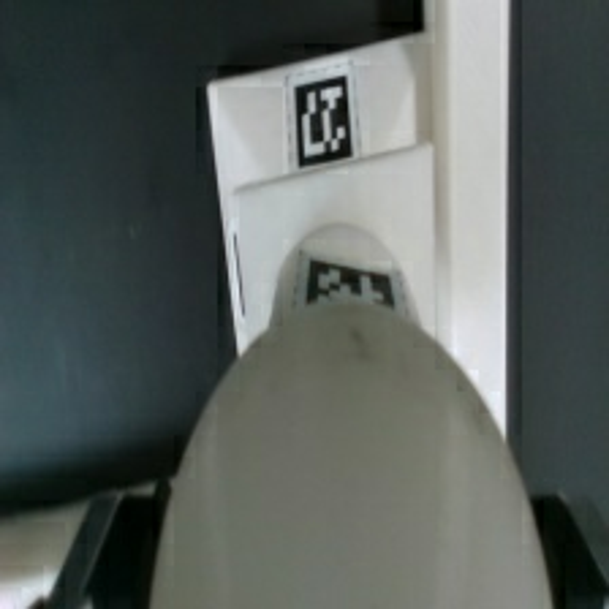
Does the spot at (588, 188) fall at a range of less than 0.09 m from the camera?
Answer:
nope
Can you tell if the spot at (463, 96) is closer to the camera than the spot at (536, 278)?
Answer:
yep
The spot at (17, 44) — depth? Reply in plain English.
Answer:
In this image, the depth of the spot at (17, 44) is roughly 0.170 m.
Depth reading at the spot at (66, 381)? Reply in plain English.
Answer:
Seen from the camera, the spot at (66, 381) lies at a depth of 0.196 m.
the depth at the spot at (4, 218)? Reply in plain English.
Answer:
From the viewpoint of this photo, the spot at (4, 218) is 0.182 m away.
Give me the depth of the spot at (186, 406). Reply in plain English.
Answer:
From where the picture was taken, the spot at (186, 406) is about 0.199 m away.
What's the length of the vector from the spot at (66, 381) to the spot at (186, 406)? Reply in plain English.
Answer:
Straight-line distance, the spot at (66, 381) to the spot at (186, 406): 0.054 m.
